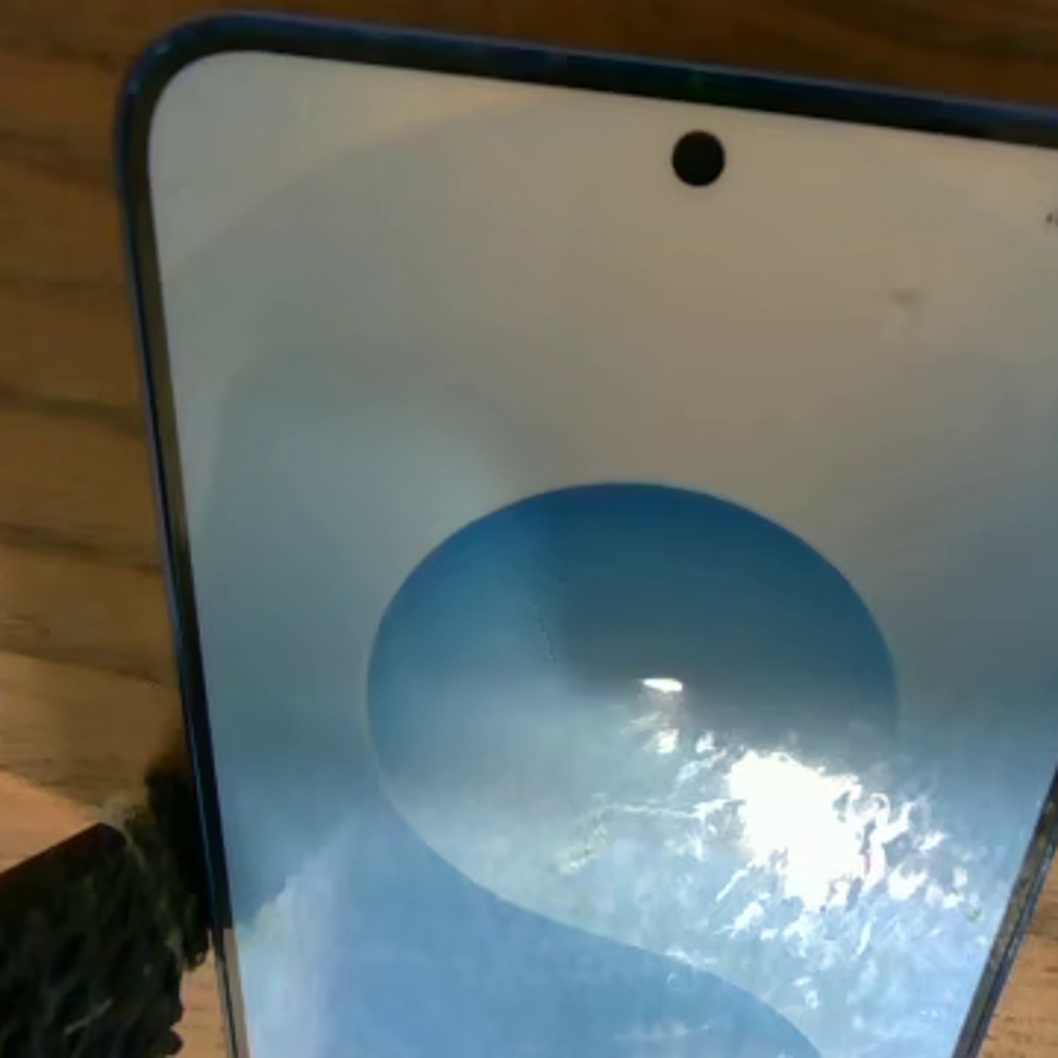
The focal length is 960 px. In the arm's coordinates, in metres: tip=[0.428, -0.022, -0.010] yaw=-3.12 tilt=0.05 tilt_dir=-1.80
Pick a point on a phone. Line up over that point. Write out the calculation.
Phone: at (692, 368)
Where the gripper would land: (659, 867)
Error right in the picture ≈ 0.002 m
Error up in the picture ≈ 0.052 m
Picture right, in the arm's axes = (cos(yaw), sin(yaw)) = (cos(-3.12), sin(-3.12)) = (-1.000, -0.022)
Picture up, in the arm's axes = (-sin(yaw), cos(yaw)) = (0.022, -1.000)
Move = error right × picture right + error up × picture up = 0.002 × (-1.000, -0.022) + 0.052 × (0.022, -1.000) = (-0.001, -0.052) m
Target = tip + move = (0.428, -0.022) + (-0.001, -0.052) = (0.427, -0.074) m
Length of the move = √((-0.001)² + (-0.052)²) = 0.052 m
Lined up already (within 0.02 m)? 0.052 ≥ 0.02, so no
